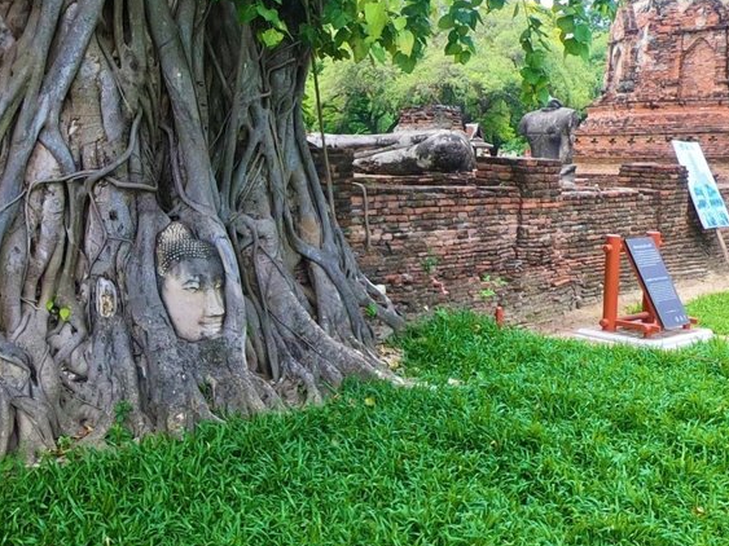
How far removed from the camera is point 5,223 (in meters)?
3.87

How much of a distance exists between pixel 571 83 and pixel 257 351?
2733cm

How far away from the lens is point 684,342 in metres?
6.91

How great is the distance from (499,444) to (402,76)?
23316 mm

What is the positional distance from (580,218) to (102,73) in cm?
582

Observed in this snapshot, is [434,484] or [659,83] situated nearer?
[434,484]

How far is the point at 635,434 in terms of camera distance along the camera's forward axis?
4285mm

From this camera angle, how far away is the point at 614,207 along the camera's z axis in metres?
9.39

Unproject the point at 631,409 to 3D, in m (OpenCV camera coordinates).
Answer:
(1.42, 0.73, 4.55)

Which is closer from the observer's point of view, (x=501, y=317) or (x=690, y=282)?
(x=501, y=317)

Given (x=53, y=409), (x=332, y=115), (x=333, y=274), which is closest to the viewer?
(x=53, y=409)

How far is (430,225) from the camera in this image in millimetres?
7039

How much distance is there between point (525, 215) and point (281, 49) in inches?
141

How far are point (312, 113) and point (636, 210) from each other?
13790 mm

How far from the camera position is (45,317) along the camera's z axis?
3.98 meters

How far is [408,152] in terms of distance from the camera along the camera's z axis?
788cm

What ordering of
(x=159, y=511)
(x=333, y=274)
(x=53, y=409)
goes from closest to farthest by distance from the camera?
(x=159, y=511) < (x=53, y=409) < (x=333, y=274)

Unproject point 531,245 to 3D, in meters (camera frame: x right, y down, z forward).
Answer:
(1.59, -0.27, 8.06)

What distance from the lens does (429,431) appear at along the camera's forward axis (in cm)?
407

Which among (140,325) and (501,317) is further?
(501,317)

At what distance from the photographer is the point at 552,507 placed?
11.2 feet

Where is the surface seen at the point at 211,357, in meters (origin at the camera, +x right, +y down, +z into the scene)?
(-0.77, 0.43, 4.18)

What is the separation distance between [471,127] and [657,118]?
7.01 metres
